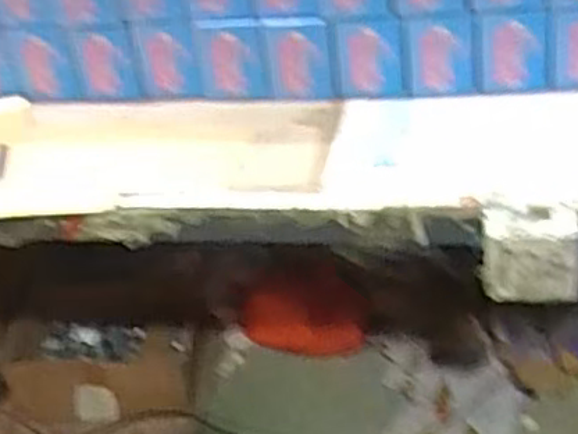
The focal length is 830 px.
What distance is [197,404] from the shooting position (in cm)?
161.6

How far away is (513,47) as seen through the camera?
3.399ft

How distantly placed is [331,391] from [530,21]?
2.896ft

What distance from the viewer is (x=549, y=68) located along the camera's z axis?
3.430 feet

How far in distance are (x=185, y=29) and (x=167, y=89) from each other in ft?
0.331

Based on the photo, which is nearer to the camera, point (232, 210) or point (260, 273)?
point (232, 210)

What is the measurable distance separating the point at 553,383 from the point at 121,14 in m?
1.016

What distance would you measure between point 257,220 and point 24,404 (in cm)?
92.4

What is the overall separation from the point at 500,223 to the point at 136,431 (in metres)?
1.025

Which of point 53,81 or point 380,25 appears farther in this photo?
point 53,81

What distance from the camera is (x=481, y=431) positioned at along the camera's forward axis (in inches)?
58.76

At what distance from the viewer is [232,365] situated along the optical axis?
167.3cm

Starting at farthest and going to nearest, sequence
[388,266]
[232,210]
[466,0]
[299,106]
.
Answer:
[388,266] → [299,106] → [466,0] → [232,210]

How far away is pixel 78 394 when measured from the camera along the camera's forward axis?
1.607 m

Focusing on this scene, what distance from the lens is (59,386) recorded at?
160.0 cm

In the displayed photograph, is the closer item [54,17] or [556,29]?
[556,29]

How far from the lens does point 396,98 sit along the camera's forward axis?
109.6cm

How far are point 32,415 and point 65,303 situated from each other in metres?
0.240

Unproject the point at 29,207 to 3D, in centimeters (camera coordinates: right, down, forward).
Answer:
(-28.5, -1.0, 92.4)

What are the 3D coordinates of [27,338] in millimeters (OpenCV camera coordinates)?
(-555, 258, 1779)

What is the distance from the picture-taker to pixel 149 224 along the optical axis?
3.015 feet

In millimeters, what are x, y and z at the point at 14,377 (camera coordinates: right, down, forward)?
(-516, 302, 1579)

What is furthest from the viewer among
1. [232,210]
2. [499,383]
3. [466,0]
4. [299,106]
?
[499,383]
